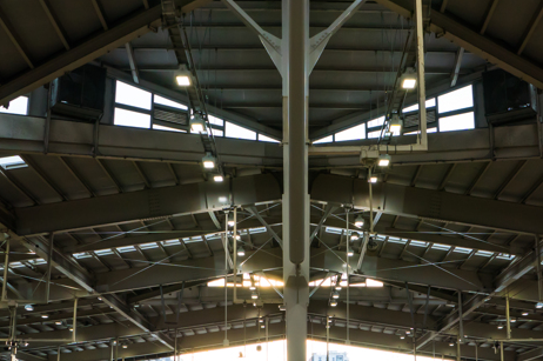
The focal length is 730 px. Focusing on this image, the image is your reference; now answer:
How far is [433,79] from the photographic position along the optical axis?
18.5 m

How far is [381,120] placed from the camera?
19.4 meters

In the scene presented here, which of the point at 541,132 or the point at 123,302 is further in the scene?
the point at 123,302

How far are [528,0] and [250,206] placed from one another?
1225 cm

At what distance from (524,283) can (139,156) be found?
55.5 ft

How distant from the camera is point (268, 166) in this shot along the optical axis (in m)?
18.3

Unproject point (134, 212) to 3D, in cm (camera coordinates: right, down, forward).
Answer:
(-371, 86, 2011)

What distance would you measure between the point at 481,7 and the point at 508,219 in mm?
8586

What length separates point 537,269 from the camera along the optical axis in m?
21.2

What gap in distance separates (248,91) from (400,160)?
4.91 meters

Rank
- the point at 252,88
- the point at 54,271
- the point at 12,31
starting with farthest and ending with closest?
1. the point at 54,271
2. the point at 252,88
3. the point at 12,31

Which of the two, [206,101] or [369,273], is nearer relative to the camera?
[206,101]

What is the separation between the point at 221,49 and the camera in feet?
56.7

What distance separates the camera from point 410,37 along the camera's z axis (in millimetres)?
13659

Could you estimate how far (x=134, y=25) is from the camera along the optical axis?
1318cm

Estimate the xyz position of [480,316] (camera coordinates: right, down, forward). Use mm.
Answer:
(10625, 6923, 37051)

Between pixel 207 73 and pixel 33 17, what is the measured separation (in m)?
5.97

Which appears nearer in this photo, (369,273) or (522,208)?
(522,208)

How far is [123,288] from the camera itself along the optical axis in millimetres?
28087

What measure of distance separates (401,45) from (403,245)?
11.6 m

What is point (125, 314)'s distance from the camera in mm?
32805

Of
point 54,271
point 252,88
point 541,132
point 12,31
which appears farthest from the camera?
point 54,271

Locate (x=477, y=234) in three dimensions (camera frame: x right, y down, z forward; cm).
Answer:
(667, 174, 2350)
